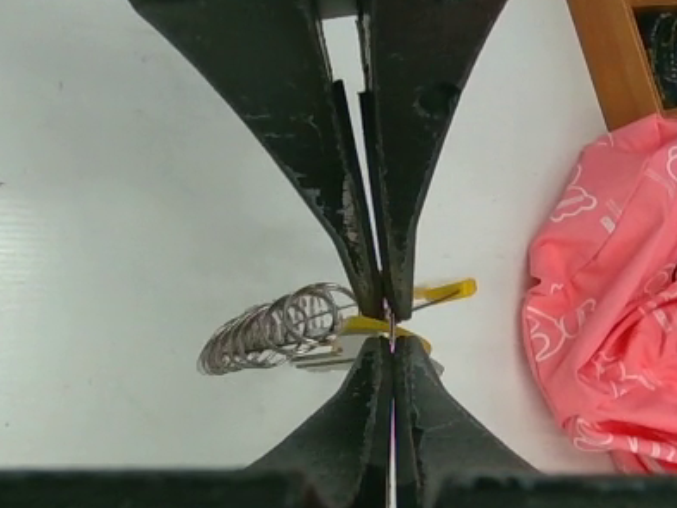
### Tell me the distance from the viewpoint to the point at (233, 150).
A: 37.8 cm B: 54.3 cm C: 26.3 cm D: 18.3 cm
A

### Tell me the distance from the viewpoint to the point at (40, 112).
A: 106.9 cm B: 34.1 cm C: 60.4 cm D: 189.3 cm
B

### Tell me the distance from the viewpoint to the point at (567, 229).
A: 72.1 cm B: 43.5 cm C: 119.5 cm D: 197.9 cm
B

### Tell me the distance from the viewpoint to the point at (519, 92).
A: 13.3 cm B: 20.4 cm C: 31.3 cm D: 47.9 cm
D

